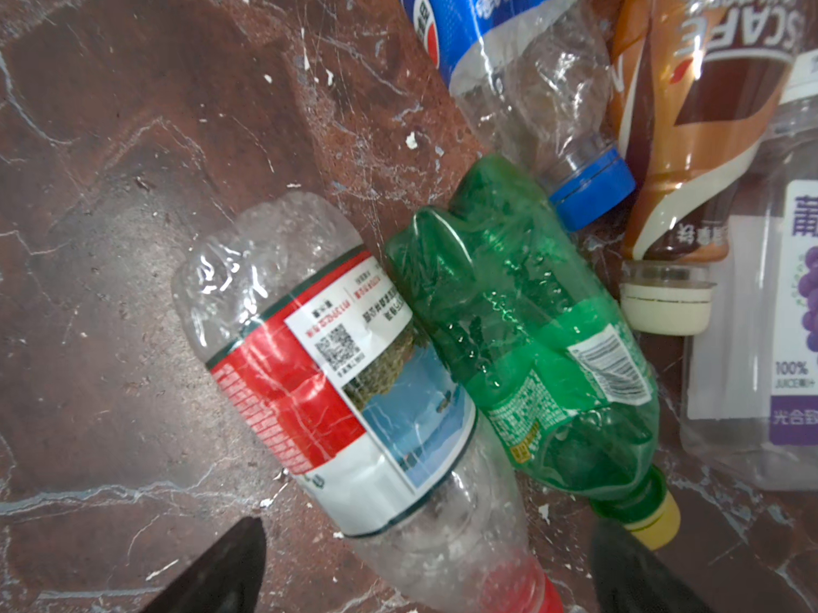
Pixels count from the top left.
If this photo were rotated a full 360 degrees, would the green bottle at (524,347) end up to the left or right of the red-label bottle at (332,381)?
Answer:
Right.
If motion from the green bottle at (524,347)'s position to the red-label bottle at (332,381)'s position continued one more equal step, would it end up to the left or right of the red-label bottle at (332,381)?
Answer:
Left.
